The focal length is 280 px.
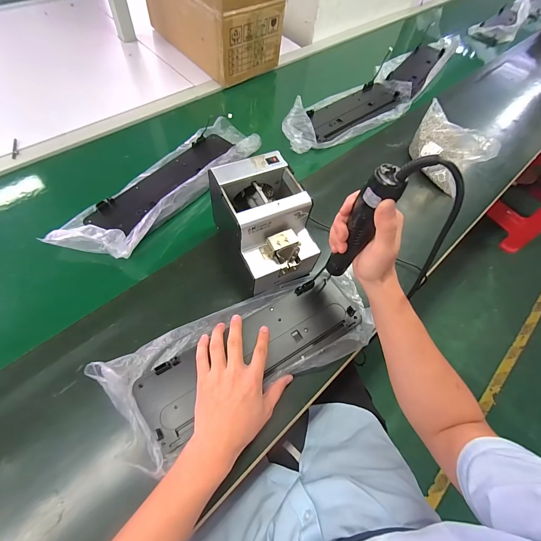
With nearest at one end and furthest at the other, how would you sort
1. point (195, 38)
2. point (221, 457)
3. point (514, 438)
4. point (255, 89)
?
1. point (221, 457)
2. point (195, 38)
3. point (255, 89)
4. point (514, 438)

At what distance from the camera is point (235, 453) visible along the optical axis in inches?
13.79

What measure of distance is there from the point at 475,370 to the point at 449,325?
206 millimetres

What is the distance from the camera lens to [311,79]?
105.1 cm

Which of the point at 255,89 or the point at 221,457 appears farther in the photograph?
the point at 255,89

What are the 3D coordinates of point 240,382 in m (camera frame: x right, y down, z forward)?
(-0.041, 0.152, 0.378)

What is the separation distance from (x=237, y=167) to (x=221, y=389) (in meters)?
0.333

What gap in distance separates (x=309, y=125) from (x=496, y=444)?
668 millimetres

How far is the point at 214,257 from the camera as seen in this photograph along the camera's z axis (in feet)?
1.711

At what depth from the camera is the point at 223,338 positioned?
43.3 centimetres

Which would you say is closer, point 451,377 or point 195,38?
point 451,377

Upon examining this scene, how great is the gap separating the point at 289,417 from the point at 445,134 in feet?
2.369

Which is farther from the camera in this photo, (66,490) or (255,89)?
(255,89)

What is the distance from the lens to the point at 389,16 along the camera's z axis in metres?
1.063

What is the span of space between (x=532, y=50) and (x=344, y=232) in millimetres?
1696

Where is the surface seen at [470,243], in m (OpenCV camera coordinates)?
(0.912, -0.124, 1.274)

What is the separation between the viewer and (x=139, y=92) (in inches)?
37.69

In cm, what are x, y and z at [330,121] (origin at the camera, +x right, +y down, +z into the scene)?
(15.8, -39.4, 73.7)

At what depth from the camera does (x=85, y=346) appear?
0.425 metres

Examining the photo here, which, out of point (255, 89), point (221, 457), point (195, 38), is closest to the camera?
point (221, 457)

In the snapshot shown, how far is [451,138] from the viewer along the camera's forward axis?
2.175 ft

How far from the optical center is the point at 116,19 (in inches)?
32.05

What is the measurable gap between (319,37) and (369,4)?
25.8cm
